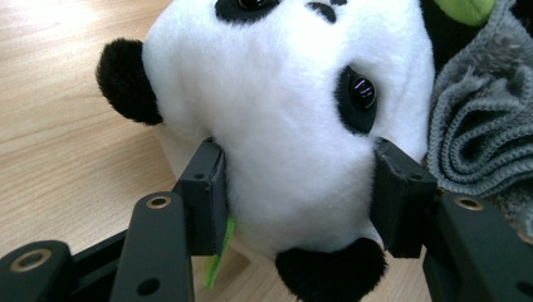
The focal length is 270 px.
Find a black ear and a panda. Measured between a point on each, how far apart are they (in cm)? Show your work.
Black ear: pixel (336, 277), depth ~ 8.0 cm
Panda: pixel (293, 78), depth ~ 7.8 cm
Difference in the image plane ~ 5.9 cm
Depth difference = 8.0 - 7.8 = 0.2 cm
Distance = sqrt(difference in the image plane**2 + depth difference**2) = sqrt(5.9**2 + 0.2**2) = 5.9 cm
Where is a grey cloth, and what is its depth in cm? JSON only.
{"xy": [480, 154], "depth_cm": 11.2}
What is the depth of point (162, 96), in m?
0.096
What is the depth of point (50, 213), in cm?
11.9
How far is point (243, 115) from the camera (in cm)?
8.0
